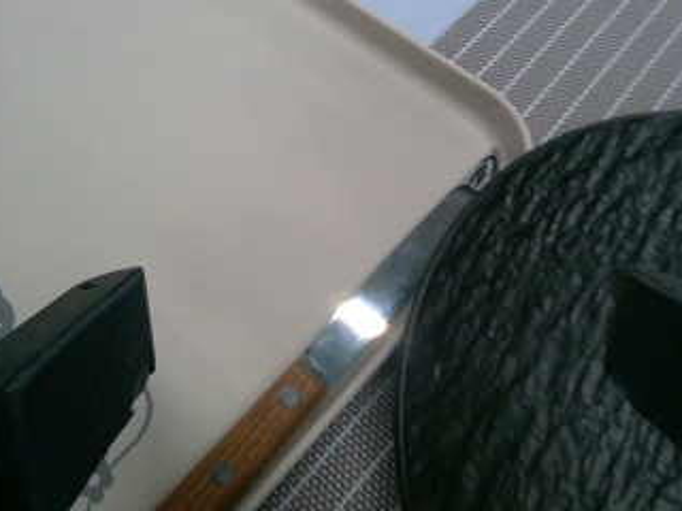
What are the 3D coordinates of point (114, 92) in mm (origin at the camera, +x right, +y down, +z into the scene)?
(-93, -67, 186)

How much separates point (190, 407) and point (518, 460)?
0.098 meters

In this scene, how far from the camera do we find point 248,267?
16.1 centimetres

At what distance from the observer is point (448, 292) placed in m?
0.137

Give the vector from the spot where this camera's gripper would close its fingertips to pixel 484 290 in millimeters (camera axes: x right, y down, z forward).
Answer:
(37, 2, 28)

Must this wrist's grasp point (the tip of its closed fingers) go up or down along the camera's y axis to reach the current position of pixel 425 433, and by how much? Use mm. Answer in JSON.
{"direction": "down", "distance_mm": 39}

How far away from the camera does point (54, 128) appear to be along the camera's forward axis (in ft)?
0.591

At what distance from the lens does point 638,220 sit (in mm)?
154

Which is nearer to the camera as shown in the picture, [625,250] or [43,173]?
[625,250]

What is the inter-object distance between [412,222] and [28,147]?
0.151 metres

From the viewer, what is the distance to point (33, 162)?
0.573 ft

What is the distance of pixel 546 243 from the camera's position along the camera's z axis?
149 mm

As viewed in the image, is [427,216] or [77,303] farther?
[427,216]

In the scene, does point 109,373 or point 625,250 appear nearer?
point 109,373

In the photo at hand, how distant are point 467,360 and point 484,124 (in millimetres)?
94

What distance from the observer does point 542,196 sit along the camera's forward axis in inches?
5.96

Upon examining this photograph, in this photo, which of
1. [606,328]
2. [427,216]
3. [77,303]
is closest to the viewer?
[77,303]

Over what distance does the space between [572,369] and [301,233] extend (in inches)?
3.82

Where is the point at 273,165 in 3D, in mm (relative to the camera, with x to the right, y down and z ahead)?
(-26, -34, 175)

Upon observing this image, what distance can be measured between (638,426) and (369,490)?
80 millimetres

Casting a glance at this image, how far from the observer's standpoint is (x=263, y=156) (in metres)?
0.177

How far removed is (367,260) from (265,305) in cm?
3.9

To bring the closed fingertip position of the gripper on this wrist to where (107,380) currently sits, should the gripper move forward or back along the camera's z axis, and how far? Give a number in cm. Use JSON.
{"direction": "back", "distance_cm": 3.8}

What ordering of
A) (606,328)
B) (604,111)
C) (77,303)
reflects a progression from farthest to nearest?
(604,111) → (606,328) → (77,303)

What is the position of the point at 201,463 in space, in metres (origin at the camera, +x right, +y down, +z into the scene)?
(-0.039, 0.058, 0.128)

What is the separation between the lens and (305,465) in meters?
0.140

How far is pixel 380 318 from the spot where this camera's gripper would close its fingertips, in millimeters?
40
